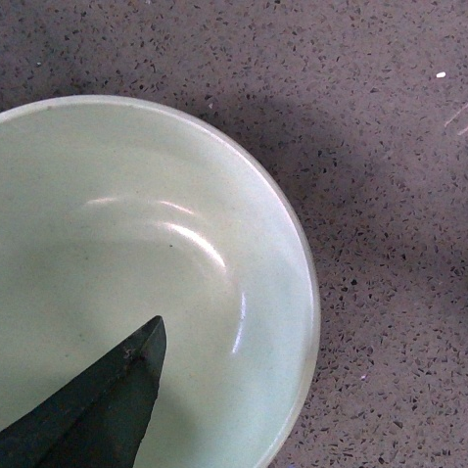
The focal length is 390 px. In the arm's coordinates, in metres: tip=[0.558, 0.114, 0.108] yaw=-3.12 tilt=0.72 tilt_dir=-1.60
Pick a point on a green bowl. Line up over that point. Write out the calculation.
Green bowl: at (120, 214)
Where the gripper would land: (309, 325)
Error right in the picture ≈ -0.074 m
Error up in the picture ≈ 0.043 m
Picture right, in the arm's axes = (cos(yaw), sin(yaw)) = (cos(-3.12), sin(-3.12)) = (-1.000, -0.022)
Picture up, in the arm's axes = (-sin(yaw), cos(yaw)) = (0.022, -1.000)
Move = error right × picture right + error up × picture up = -0.074 × (-1.000, -0.022) + 0.043 × (0.022, -1.000) = (0.075, -0.041) m
Goal = tip + move = (0.558, 0.114) + (0.075, -0.041) = (0.633, 0.073) m
Distance to move = √(0.075² + (-0.041)²) = 0.085 m
Lined up before moving (within 0.02 m)? 0.085 ≥ 0.02, so no
